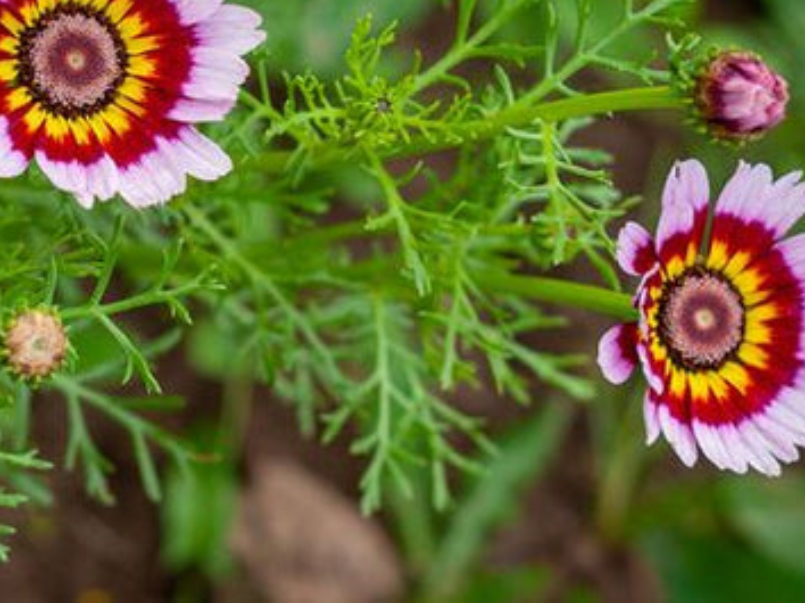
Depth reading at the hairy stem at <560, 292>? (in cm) 45.6 cm
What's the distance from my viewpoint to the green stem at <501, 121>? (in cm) 45.6 cm
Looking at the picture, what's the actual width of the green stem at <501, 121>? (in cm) 0.3 cm
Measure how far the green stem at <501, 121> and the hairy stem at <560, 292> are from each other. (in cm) 2.9 cm
